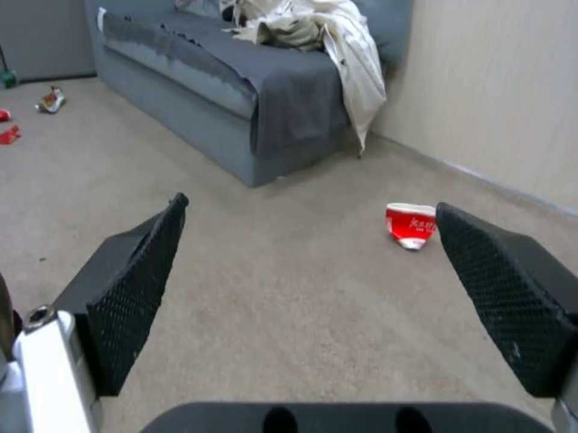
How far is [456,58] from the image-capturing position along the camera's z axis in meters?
1.087

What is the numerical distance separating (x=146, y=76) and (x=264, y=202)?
764 mm

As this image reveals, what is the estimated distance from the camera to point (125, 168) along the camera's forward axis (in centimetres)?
95.9

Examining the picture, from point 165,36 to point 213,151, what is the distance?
13.61 inches

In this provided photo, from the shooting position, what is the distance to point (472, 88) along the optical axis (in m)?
1.075

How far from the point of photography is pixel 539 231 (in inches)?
34.94

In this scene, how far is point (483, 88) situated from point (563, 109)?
232mm

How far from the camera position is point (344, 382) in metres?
0.483

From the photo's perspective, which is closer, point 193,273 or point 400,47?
point 193,273

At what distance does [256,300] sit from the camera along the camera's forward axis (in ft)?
1.960

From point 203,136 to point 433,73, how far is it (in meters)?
0.906

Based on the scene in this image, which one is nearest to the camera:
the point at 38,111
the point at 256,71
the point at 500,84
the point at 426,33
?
the point at 256,71

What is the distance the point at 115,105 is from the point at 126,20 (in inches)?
12.62

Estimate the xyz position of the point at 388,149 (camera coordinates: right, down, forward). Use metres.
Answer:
(0.424, -0.225, 1.263)

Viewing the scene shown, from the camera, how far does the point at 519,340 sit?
0.082 metres

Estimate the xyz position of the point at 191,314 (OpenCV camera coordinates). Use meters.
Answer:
(-0.187, 0.137, 0.559)

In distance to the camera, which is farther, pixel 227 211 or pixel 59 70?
pixel 59 70

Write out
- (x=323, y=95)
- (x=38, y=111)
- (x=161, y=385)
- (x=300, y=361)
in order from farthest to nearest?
1. (x=38, y=111)
2. (x=323, y=95)
3. (x=300, y=361)
4. (x=161, y=385)

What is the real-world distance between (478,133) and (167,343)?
116.9cm

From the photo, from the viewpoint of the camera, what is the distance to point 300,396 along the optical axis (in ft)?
1.514

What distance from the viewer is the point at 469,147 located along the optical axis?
1130 millimetres

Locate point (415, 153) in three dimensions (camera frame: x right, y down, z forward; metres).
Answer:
(0.546, -0.214, 1.267)

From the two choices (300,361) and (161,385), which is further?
(300,361)
